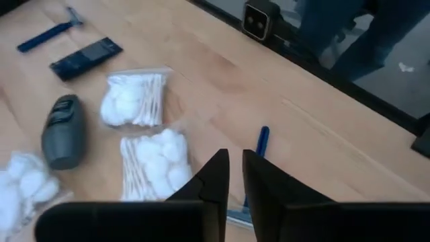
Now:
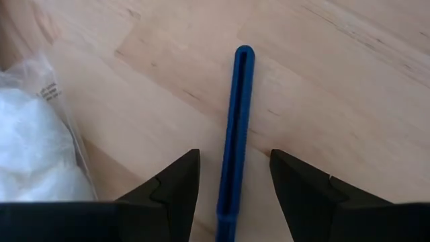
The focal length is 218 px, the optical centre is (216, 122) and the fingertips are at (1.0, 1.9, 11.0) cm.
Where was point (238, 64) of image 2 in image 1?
[262, 133]
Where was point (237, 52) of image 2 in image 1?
[262, 128]
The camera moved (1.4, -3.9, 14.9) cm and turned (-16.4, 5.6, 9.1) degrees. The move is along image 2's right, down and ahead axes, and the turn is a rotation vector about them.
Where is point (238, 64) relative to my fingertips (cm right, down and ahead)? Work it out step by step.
In image 1: (262, 133)
Lens distortion: small
Corrected for the turn = (262, 133) rotated by (16.4, -5.6, -9.1) degrees = (237, 64)
Parallax in x = 237 - 238 = -1 px, too small to triangulate
Estimated depth ≈ 11.0 cm
Right of the camera = (x - centre x) · depth / focal length = (238 - 216) · 11.0 / 218 = 1.1 cm
Down from the camera = (y - centre y) · depth / focal length = (64 - 122) · 11.0 / 218 = -2.9 cm
Offset = (right, down, depth) - fingertips = (1.1, -2.9, 11.0) - (1.0, 1.9, 11.0) = (0.1, -4.8, 0.0) cm
Between the fingers? no
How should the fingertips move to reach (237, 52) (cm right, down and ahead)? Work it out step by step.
In image 1: (262, 128)
Lens distortion: small
Corrected for the turn = (262, 128) rotated by (16.4, -5.6, -9.1) degrees = (237, 59)
Parallax in y = 59 - 52 = 7 px, too small to triangulate
Estimated depth ≈ 11.1 cm
Right of the camera = (x - centre x) · depth / focal length = (237 - 216) · 11.1 / 218 = 1.1 cm
Down from the camera = (y - centre y) · depth / focal length = (52 - 122) · 11.1 / 218 = -3.6 cm
Offset = (right, down, depth) - fingertips = (1.1, -3.6, 11.1) - (1.0, 1.9, 11.0) = (0.1, -5.5, 0.1) cm
Between the fingers? no
